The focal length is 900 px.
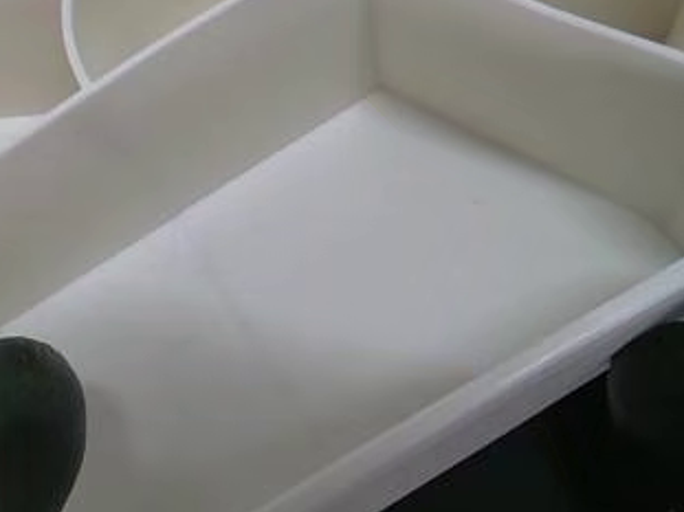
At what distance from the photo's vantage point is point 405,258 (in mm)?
124

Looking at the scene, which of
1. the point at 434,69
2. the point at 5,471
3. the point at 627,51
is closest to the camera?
the point at 5,471

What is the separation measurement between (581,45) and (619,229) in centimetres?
2.7

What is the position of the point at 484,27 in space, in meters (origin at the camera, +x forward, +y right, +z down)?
(0.117, 0.018, -0.029)

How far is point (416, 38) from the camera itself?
125mm

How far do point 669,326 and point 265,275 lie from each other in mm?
55

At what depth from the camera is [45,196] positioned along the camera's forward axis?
0.12 meters

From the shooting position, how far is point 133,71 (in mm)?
111

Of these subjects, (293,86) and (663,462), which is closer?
(663,462)

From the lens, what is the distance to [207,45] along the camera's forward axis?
4.52 inches

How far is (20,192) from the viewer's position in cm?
11.2

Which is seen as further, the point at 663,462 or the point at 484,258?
the point at 484,258

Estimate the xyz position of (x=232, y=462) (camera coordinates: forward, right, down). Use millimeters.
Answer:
(111, -14, 26)

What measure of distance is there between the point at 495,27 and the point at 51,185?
6.0cm

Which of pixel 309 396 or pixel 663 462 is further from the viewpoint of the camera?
pixel 309 396

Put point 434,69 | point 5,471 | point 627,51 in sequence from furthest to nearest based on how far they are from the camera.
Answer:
point 434,69 → point 627,51 → point 5,471

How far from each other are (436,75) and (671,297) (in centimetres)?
5.2

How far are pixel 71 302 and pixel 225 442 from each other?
1.23 inches

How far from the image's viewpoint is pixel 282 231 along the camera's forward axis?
0.13 meters

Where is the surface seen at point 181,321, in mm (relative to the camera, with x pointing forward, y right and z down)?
(122, -22, 9)

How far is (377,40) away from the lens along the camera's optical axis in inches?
5.10

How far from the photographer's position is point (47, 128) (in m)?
0.11

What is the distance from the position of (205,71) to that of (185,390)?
0.04 meters
